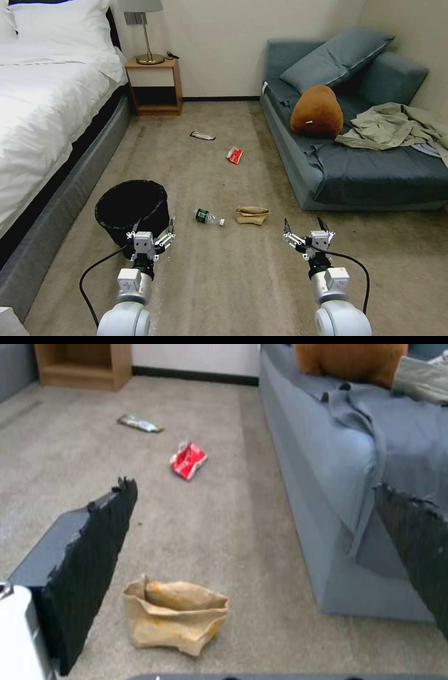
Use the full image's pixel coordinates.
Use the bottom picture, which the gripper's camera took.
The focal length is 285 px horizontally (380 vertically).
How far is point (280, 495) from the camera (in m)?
0.945
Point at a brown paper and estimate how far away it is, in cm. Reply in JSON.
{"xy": [174, 615], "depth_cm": 51.5}
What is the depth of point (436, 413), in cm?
53.6
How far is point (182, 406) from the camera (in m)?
1.485
